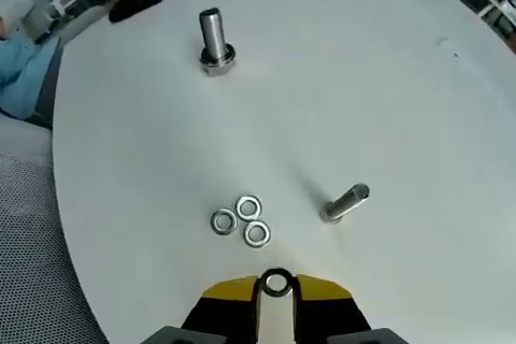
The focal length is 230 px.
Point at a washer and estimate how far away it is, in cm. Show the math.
Location: (255, 243)
Edges: (243, 234), (270, 234)
Size in pixels = 270 - 243 = 27 px
Actual size ≈ 2.0 cm
Depth = focal length × actual size / size in pixels = 230 × 2.0 / 27 = 17.0 cm
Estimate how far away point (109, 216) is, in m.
0.165
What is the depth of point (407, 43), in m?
0.251
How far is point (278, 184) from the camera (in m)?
0.177
